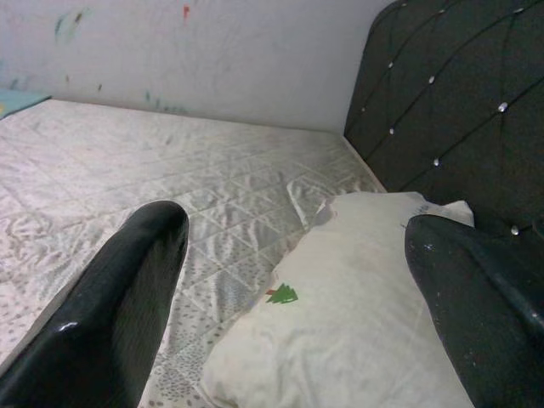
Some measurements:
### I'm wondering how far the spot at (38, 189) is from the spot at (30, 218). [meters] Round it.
0.12 m.

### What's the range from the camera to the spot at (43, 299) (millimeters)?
538 mm.

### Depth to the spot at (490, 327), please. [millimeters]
67 mm.

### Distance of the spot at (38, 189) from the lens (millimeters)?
792 mm.

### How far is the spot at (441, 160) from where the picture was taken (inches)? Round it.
32 in.

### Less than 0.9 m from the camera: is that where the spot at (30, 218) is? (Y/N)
Y.

